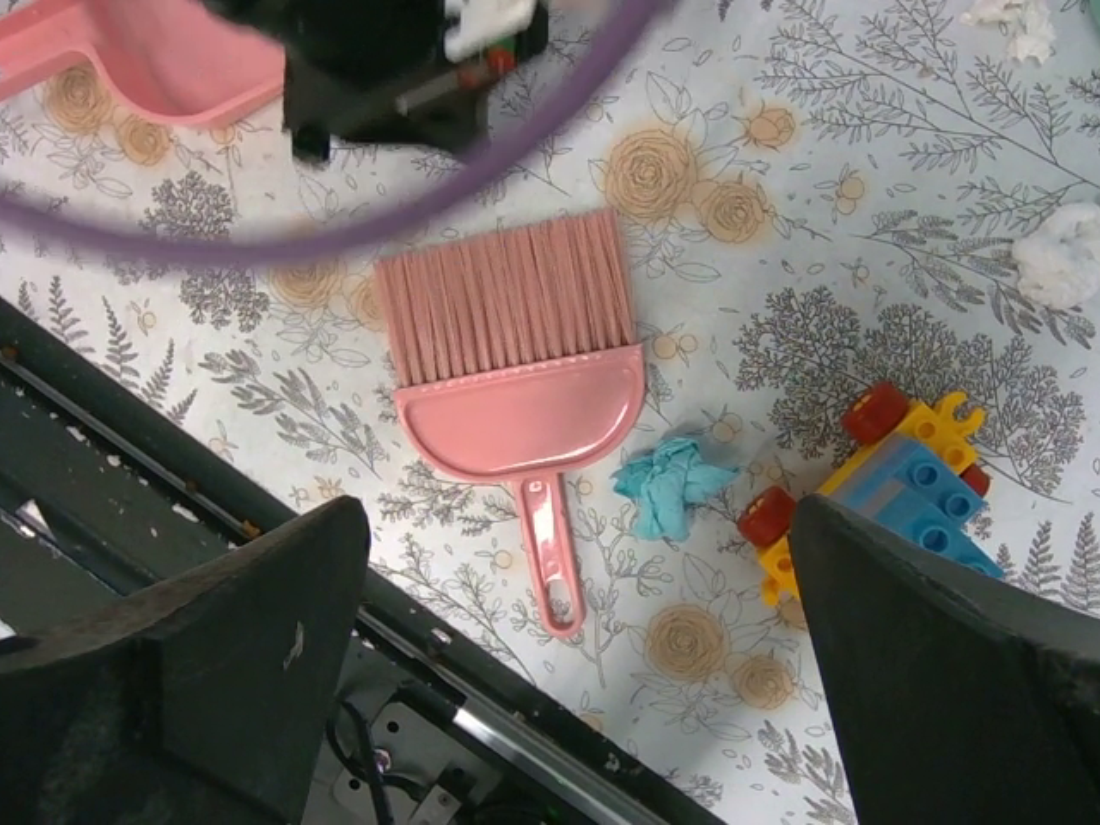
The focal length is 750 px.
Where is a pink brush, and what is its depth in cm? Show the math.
Position in the image: (507, 301)
Edges: (492, 235), (566, 637)
Size in pixels = sqrt((566 - 492)^2 + (637 - 235)^2) = 409 px
True size: about 19.5 cm
Distance from the camera = focal length * true size / size in pixels = 750 * 19.5 / 409 = 35.8 cm
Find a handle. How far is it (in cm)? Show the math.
Position in the image: (537, 490)
Edges: (535, 477), (568, 637)
Size in pixels = sqrt((568 - 535)^2 + (637 - 477)^2) = 163 px
True size: about 8.0 cm
Distance from the camera = focal length * true size / size in pixels = 750 * 8.0 / 163 = 36.8 cm
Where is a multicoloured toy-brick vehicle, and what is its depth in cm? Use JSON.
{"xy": [911, 482], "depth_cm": 27.0}
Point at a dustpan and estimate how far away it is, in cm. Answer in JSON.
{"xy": [188, 69], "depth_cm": 36.0}
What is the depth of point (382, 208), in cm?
35.6
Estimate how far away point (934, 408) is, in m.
0.316
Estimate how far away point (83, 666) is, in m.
0.067
